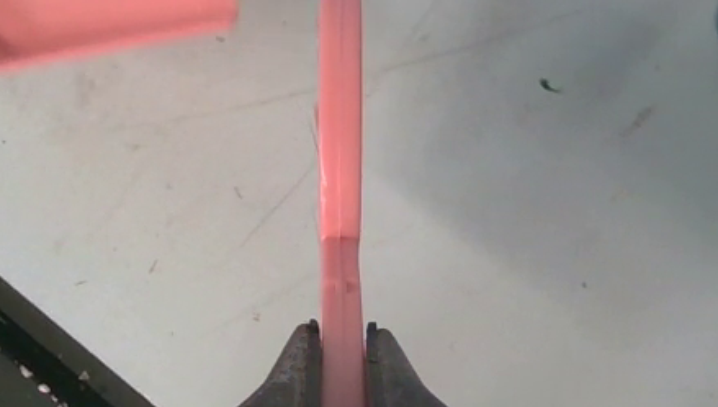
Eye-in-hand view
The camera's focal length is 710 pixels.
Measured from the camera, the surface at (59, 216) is 14in away.
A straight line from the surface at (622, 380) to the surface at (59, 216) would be 12in long.
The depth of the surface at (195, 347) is 14in.
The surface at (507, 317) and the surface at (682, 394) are 4in apart.
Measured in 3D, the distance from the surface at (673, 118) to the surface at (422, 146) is 5in.
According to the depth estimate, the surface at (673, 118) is 13in from the camera.
